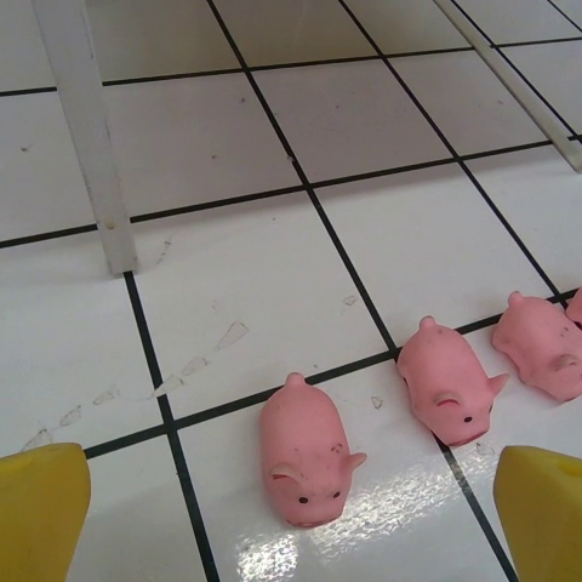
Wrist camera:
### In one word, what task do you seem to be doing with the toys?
Grasping

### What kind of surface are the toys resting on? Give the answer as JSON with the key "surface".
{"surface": "white tiled floor"}

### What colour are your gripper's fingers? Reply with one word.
Yellow

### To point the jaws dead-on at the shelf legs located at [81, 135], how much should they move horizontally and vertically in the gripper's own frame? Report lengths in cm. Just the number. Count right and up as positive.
(-6.4, 5.1)

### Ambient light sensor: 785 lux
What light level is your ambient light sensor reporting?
785 lux

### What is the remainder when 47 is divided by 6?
The remainder is 5.

